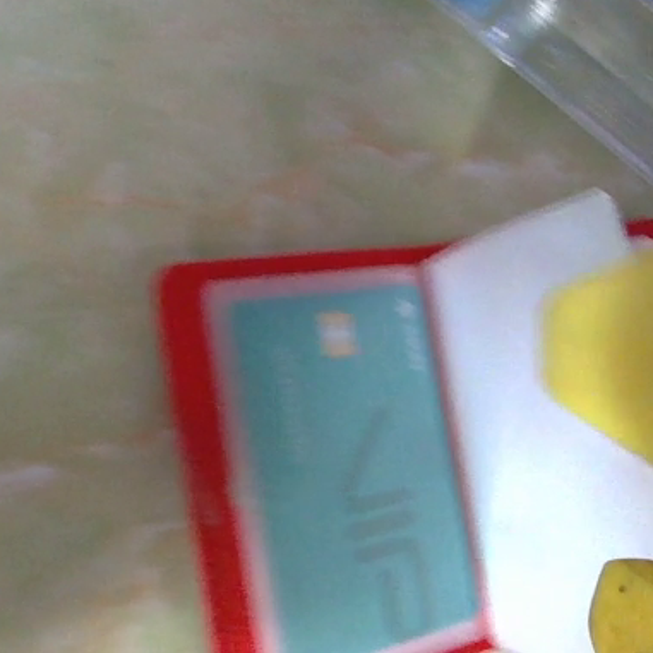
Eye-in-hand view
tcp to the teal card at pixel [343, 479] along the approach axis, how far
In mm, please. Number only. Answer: 57
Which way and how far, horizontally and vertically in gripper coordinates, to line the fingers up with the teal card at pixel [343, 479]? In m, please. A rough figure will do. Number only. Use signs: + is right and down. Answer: [0.02, 0.04]
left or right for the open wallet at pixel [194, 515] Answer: left
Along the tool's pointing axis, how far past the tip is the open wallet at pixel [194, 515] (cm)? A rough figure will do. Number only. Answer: 4
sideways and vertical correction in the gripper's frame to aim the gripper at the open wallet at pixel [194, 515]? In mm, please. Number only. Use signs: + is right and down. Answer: [-14, 36]
